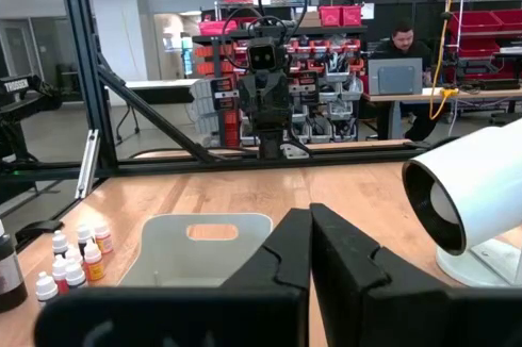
Query: Would a small rightward shift of the gripper, as seen by the wrist camera, take it away from or toward the white cap at (47, 288)? Format: JSON
Result: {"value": "away from"}
Query: Which edge of the photo, left or right, is the white cap at (47, 288) farther from? Format: JSON
Result: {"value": "right"}
